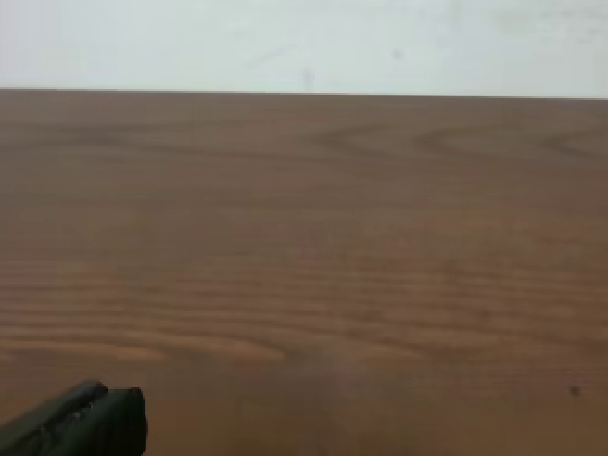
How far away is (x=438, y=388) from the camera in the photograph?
0.982 feet

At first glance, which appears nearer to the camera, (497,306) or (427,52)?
(497,306)

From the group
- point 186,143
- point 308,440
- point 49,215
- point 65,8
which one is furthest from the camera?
point 65,8

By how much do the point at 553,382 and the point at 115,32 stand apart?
48.2cm

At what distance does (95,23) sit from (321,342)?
0.40 m

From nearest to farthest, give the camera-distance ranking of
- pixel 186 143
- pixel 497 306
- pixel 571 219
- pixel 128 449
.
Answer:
pixel 128 449 < pixel 497 306 < pixel 571 219 < pixel 186 143

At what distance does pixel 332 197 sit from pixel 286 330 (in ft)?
0.43

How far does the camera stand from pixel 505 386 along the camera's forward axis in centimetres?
29.6

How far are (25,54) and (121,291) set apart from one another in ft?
1.08

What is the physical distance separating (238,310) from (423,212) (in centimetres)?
14.9

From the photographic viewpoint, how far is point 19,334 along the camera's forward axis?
356 millimetres

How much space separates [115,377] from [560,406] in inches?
8.74

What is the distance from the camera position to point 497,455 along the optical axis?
0.27 m

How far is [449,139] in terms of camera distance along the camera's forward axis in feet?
1.67

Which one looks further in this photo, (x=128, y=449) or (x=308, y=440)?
(x=308, y=440)

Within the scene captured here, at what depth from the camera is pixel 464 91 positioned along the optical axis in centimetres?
57.4

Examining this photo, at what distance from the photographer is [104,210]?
44.7cm

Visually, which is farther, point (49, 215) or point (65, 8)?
point (65, 8)

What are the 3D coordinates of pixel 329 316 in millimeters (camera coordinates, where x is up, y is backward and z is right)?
(-50, -348, 16)

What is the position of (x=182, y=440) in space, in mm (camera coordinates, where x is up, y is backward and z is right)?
(-96, -291, -53)

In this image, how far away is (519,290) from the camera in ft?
1.15

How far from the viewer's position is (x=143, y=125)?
54.8 centimetres

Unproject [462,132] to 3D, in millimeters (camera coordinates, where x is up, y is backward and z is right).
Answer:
(85, -518, 141)
